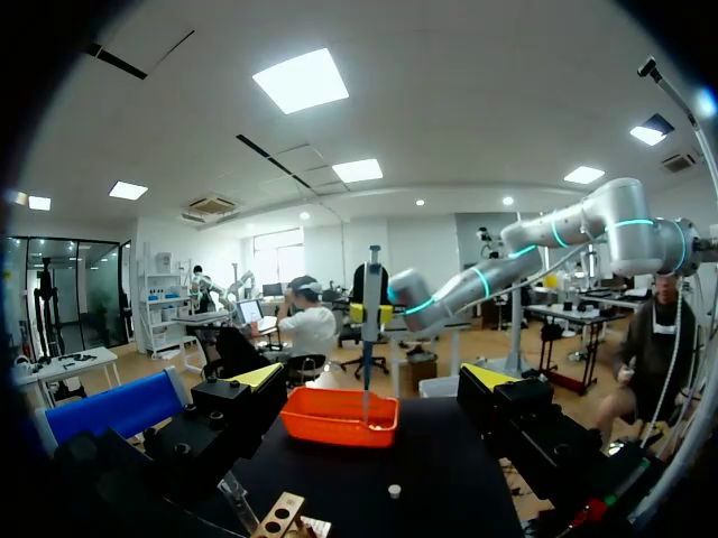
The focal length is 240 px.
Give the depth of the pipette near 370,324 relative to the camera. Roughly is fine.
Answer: 14 in.
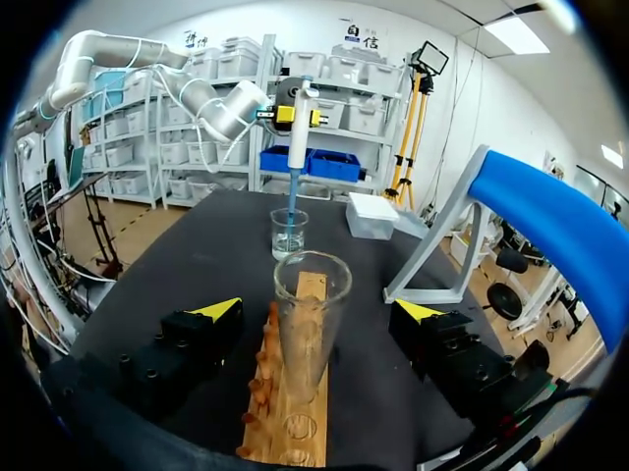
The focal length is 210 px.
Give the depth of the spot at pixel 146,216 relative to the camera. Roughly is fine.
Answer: 70 in.
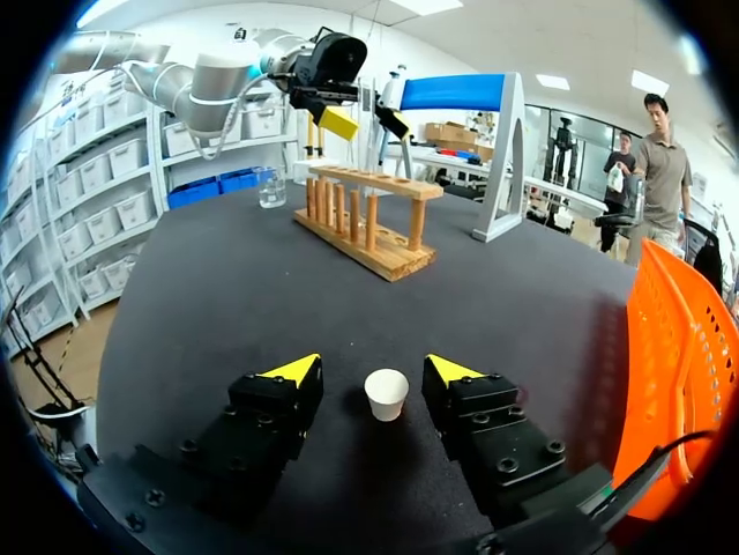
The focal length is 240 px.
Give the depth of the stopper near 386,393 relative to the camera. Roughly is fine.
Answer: 4 in.
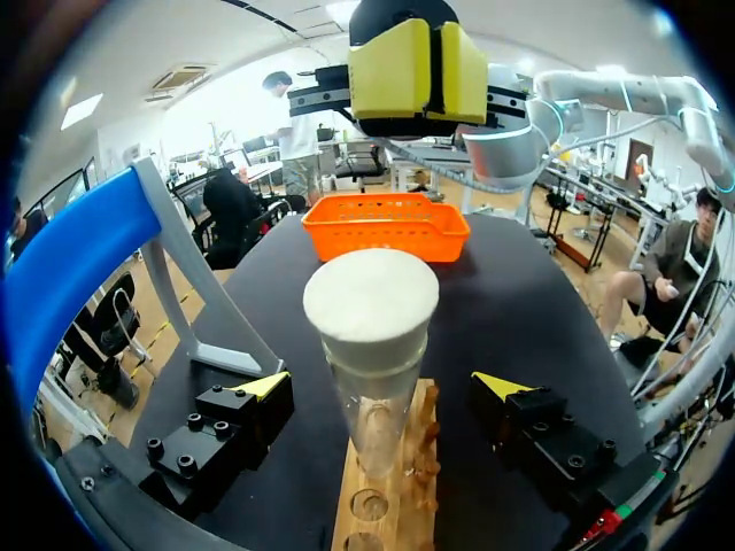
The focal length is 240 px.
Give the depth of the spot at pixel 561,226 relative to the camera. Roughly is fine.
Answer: 97 in.
